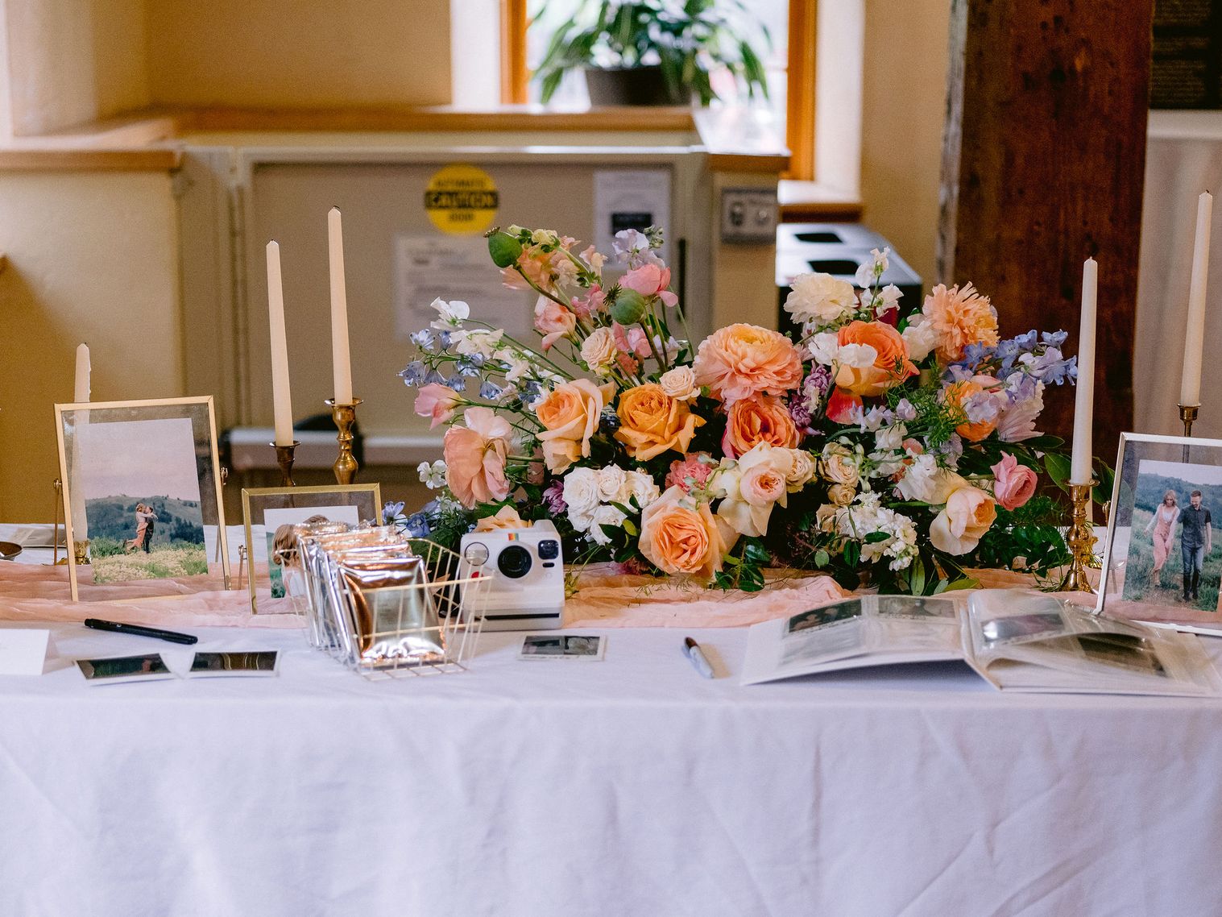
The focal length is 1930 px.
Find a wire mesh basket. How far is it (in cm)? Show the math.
Pixel: (391, 604)
Endpoints: (306, 579), (479, 631)
Size in the image = sqrt((479 - 306)**2 + (631 - 579)**2) = 181 px
True size ~ 20.0 cm
Depth = focal length * true size / size in the image = 1930 * 20.0 / 181 = 213.3 cm
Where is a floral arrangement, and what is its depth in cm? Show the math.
Pixel: (743, 427)
Endpoints: (401, 373), (1066, 461)
Size in the image = sqrt((1066 - 401)**2 + (461 - 373)**2) = 671 px
True size ~ 82.5 cm
Depth = focal length * true size / size in the image = 1930 * 82.5 / 671 = 237.3 cm
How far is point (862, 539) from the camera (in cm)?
232.2
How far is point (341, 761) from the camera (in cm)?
203.0
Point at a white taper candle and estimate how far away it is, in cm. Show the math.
Pixel: (1084, 378)
Endpoints: (1079, 483), (1091, 258)
Size in the image = sqrt((1091 - 1079)**2 + (483 - 258)**2) = 225 px
True size ~ 27.1 cm
Depth = focal length * true size / size in the image = 1930 * 27.1 / 225 = 232.5 cm
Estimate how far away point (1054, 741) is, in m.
2.018
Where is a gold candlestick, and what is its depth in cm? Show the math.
Pixel: (1079, 541)
Endpoints: (1077, 591), (1082, 484)
Size in the image = sqrt((1082 - 1077)**2 + (591 - 484)**2) = 107 px
True size ~ 13.1 cm
Depth = focal length * true size / size in the image = 1930 * 13.1 / 107 = 236.3 cm
